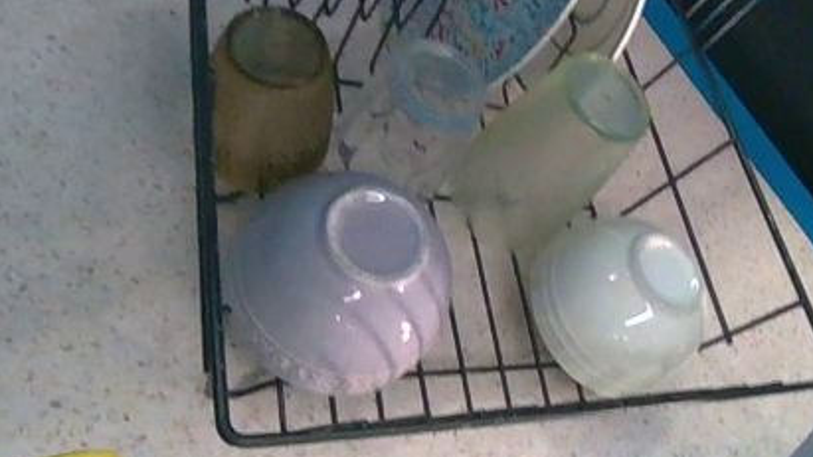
Which way, left or right, should the white bowl seen at (618, 299) be dragged across the image to reach the lilac bowl seen at (341, 279)? Answer: left
In the image, is the brown cup seen at (273, 93) down or up with respect to the white bowl seen at (618, 299)? Answer: up
Given a maximum jaw aperture of 4 centimetres, is the pale cup seen at (552, 127) narrow enough to be grasped between the jaws? Answer yes or no. Answer: no
Moving the brown cup seen at (273, 93) toward the white bowl seen at (618, 299): is that a move to the left or to the right in this view? Answer: right
right or left: where does the pale cup seen at (552, 127) have to go to get to the brown cup seen at (273, 93)? Answer: left
